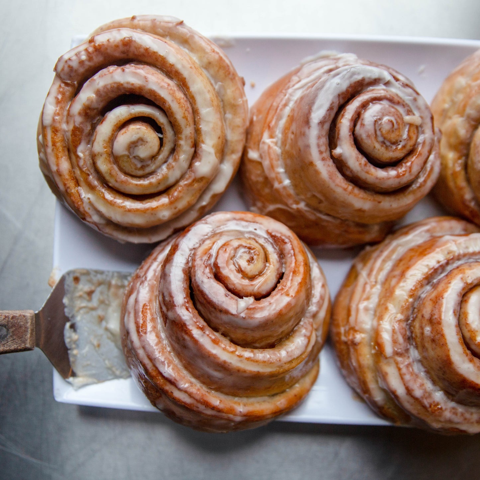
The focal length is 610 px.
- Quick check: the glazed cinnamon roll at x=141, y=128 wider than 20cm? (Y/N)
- N
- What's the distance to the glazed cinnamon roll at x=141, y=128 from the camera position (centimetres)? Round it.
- around 31cm
